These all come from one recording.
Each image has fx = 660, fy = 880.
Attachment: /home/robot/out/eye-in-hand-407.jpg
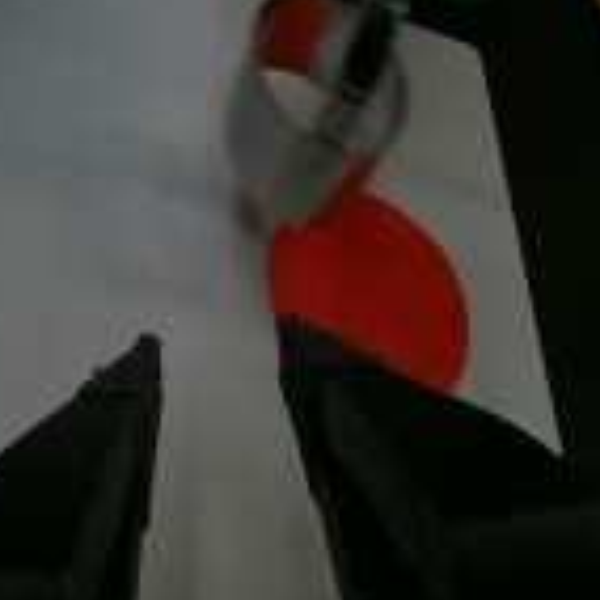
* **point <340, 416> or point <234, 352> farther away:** Point <234, 352>
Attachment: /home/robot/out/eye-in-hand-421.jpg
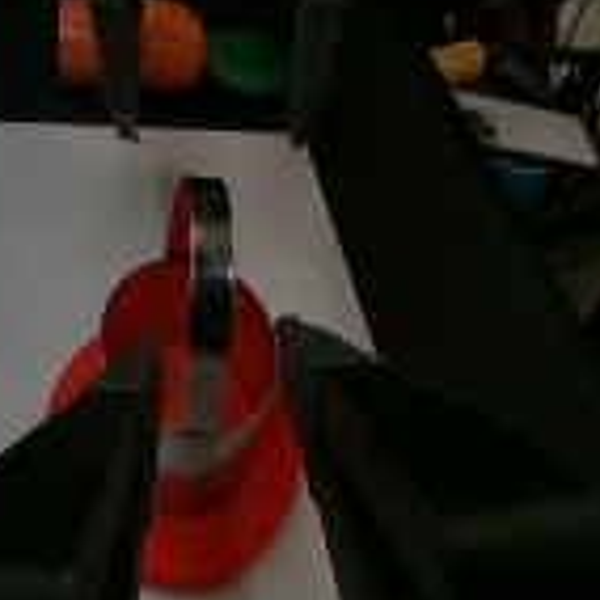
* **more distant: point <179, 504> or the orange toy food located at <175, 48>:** The orange toy food located at <175, 48>
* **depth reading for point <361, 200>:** 35.4 centimetres
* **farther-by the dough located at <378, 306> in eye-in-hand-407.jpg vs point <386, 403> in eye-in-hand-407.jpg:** 18.5 centimetres
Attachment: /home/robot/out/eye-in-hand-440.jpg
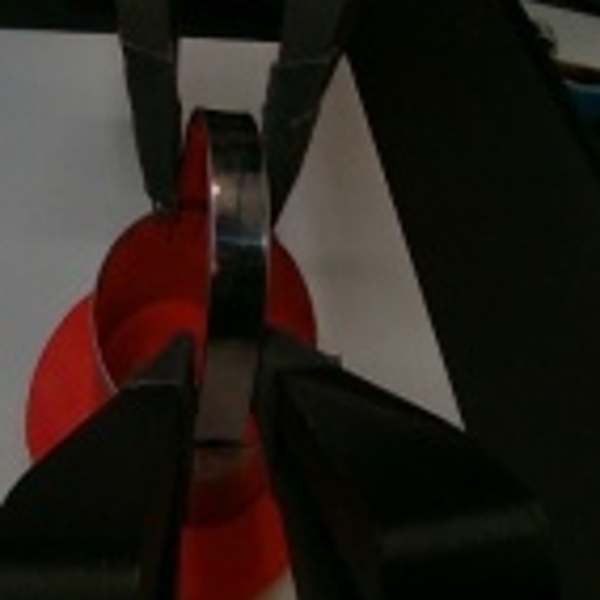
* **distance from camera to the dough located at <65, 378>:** 18.9 centimetres
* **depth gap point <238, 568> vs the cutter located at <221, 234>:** 5.5 centimetres
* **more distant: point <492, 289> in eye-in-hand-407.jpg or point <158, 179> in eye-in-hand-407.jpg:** Point <492, 289> in eye-in-hand-407.jpg
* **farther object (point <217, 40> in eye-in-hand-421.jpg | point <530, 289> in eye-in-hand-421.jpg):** Point <217, 40> in eye-in-hand-421.jpg
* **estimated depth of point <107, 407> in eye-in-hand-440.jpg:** 10.4 centimetres
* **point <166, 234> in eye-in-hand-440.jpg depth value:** 18.9 centimetres
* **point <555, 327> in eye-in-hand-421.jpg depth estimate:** 33.3 centimetres
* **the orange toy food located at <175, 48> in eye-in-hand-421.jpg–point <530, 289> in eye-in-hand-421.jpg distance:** 20.8 centimetres
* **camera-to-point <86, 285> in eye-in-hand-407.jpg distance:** 24.8 centimetres
